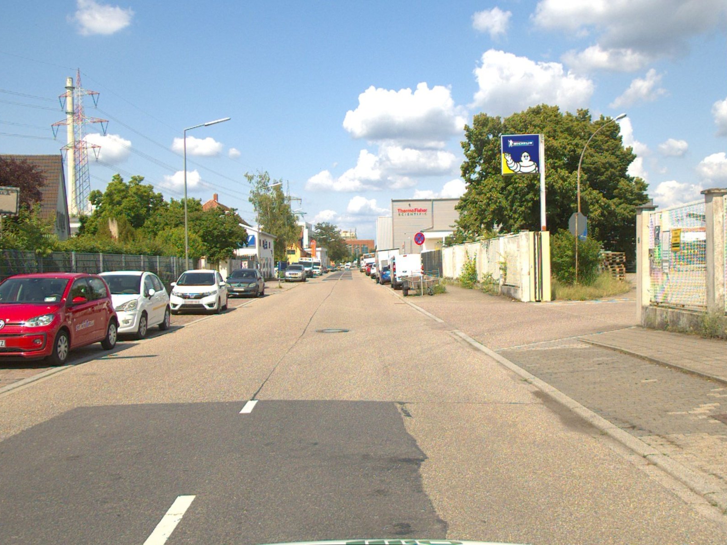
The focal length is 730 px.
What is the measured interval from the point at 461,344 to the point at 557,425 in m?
7.19

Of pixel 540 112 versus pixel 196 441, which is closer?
pixel 196 441

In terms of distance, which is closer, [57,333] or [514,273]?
[57,333]

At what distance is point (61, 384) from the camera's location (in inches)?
411

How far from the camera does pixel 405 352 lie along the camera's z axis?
13094mm

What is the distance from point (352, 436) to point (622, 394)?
3.63 metres

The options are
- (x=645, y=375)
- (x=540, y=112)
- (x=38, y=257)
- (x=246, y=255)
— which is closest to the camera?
(x=645, y=375)

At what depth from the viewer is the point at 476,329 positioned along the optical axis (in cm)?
1695

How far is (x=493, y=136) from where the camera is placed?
56168 millimetres

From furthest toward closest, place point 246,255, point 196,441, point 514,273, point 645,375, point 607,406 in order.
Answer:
point 246,255 → point 514,273 → point 645,375 → point 607,406 → point 196,441

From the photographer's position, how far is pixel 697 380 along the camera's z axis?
8964mm

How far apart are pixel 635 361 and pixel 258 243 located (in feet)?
201

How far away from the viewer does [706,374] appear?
30.1 feet

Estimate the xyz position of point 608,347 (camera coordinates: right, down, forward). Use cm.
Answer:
(421, 122, 1258)

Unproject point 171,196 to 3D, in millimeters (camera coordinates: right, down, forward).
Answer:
(-15271, -5751, 58506)

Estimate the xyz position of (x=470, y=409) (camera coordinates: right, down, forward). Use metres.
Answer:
(1.15, 1.42, 7.93)

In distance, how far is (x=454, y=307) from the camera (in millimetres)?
24911

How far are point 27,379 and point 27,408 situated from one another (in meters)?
2.51

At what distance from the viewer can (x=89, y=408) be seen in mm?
8457

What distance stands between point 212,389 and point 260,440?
2.99 metres

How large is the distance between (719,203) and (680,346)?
2.71 metres

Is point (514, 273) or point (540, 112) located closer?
point (514, 273)

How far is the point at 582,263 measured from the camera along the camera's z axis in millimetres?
30781
